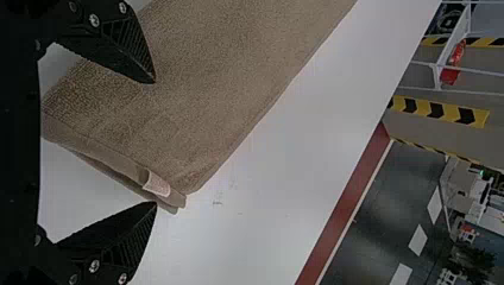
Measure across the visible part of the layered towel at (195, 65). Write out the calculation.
Actual span ≈ 16.7 cm
Opposite edges: (139, 17), (258, 119)
Span in pixels = √((258 - 139)² + (119 - 17)²) = 157 px
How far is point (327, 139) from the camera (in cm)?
46.5
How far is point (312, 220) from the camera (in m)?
0.518
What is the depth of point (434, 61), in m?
2.175
